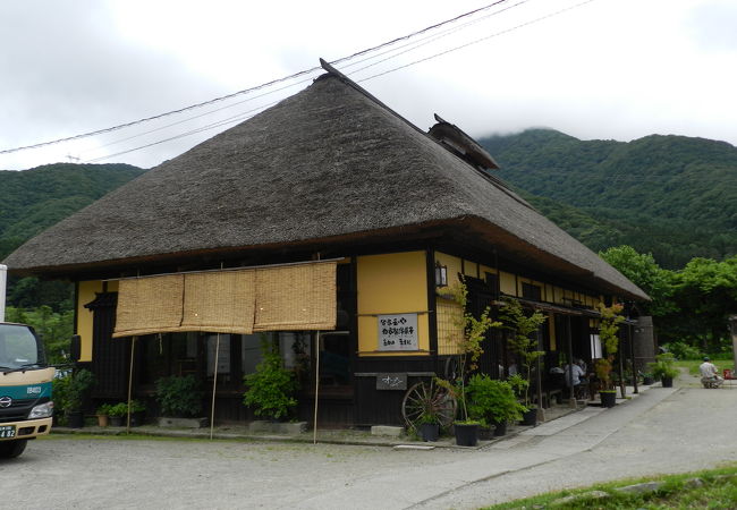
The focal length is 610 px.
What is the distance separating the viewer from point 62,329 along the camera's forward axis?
24.8 meters

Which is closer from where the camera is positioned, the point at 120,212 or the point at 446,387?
the point at 446,387

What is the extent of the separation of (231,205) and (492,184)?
1016cm

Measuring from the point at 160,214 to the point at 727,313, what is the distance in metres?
41.6

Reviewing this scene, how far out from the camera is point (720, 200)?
5700 centimetres

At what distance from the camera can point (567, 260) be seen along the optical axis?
14.3 meters

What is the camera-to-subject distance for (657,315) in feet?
147

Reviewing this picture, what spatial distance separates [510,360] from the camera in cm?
1416

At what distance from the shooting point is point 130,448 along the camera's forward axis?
1062 centimetres

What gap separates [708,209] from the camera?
5725 cm

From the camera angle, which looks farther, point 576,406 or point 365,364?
point 576,406

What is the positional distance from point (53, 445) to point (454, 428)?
23.6 ft

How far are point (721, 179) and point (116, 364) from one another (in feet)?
204

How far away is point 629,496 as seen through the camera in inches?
225

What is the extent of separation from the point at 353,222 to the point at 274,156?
4508 millimetres

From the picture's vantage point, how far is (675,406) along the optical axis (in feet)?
51.5

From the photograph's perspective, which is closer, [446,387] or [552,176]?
[446,387]

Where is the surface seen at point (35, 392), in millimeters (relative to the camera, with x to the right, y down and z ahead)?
(-4938, 2044, 9102)

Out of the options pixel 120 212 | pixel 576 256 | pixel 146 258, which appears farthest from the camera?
pixel 576 256

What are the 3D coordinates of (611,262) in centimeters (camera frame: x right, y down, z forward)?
(1680, 51, 4238)

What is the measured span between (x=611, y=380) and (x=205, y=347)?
12501mm

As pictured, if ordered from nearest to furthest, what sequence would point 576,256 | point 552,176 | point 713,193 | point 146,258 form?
point 146,258
point 576,256
point 713,193
point 552,176

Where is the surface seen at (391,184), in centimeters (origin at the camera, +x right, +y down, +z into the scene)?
(41, -126, 1095)
